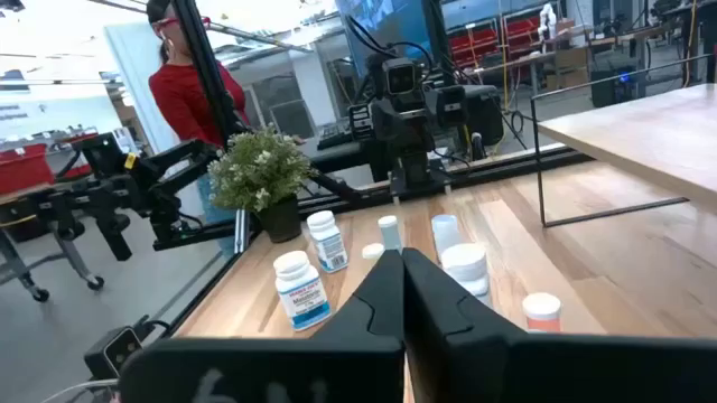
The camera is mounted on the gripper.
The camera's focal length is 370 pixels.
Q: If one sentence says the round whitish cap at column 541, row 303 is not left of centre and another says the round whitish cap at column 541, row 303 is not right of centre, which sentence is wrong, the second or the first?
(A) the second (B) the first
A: A
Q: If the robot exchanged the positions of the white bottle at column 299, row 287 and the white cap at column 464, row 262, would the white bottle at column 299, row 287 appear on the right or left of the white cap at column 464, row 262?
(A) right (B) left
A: A
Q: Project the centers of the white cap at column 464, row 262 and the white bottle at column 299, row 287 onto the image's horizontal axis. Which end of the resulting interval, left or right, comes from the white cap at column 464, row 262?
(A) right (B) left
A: A
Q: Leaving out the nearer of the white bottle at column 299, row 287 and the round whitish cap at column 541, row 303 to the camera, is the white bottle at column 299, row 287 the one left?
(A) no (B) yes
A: B
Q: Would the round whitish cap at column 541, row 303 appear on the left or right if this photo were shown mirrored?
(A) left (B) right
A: A
